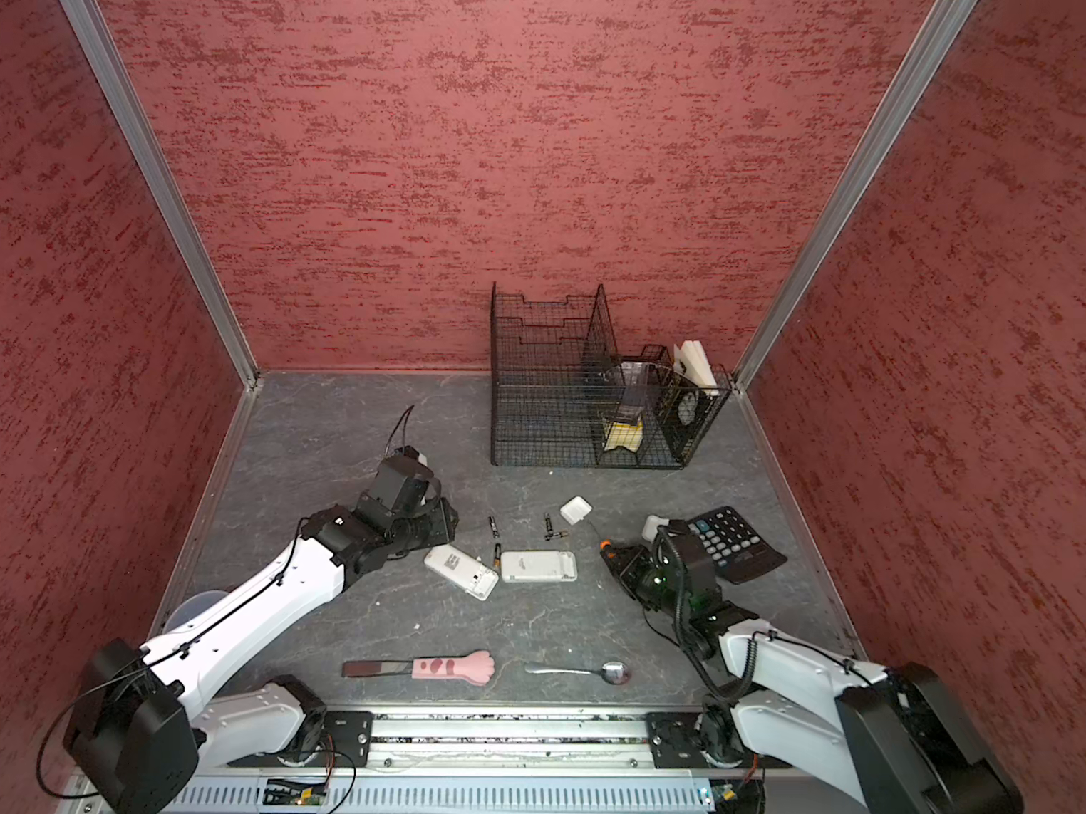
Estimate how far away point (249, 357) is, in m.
1.24
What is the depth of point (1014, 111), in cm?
65.4
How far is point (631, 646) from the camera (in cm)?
84.8
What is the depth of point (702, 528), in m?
0.96
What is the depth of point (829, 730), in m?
0.53
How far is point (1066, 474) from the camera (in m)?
0.59
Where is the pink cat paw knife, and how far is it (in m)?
(477, 668), 0.796 m
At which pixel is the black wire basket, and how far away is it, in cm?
(563, 394), 120.5 cm
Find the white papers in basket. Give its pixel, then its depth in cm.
(689, 359), 99.8 cm
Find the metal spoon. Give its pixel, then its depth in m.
(616, 673), 0.794 m
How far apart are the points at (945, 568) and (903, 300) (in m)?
0.41
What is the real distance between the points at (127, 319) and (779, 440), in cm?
129.2
